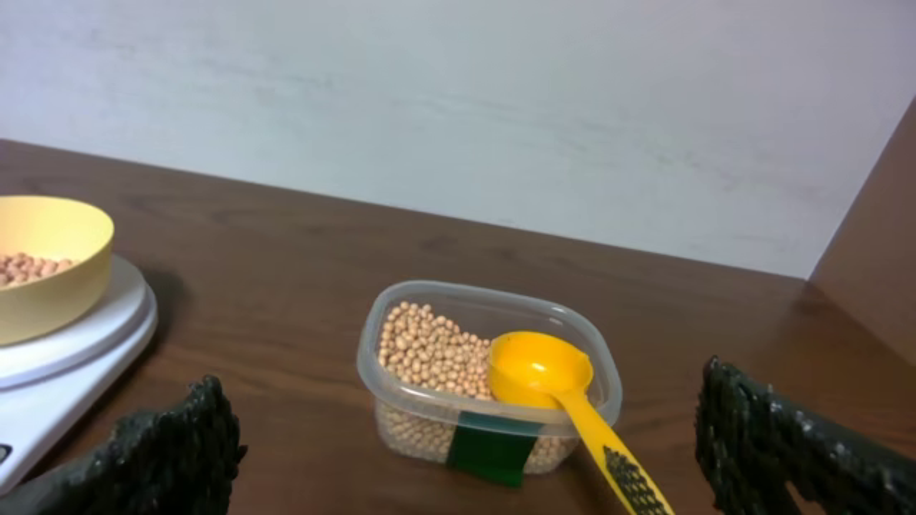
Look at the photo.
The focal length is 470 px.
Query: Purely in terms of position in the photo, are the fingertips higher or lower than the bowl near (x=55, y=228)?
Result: lower
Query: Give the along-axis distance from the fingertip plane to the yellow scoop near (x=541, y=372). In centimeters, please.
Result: 16.4 cm
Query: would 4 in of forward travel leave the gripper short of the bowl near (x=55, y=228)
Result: yes
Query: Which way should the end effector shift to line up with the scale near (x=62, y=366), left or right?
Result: left
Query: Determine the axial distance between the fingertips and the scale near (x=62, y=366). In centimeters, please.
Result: 14.3 cm
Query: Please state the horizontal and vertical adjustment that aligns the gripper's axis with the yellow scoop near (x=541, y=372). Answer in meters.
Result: 0.054 m right, 0.117 m down
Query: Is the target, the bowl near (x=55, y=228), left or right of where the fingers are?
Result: left
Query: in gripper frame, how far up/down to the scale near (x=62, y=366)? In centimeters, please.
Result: 9.9 cm down
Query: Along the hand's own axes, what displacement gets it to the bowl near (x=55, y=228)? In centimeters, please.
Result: 27.7 cm left, 4.4 cm down, 22.3 cm forward
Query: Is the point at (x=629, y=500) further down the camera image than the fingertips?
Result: yes
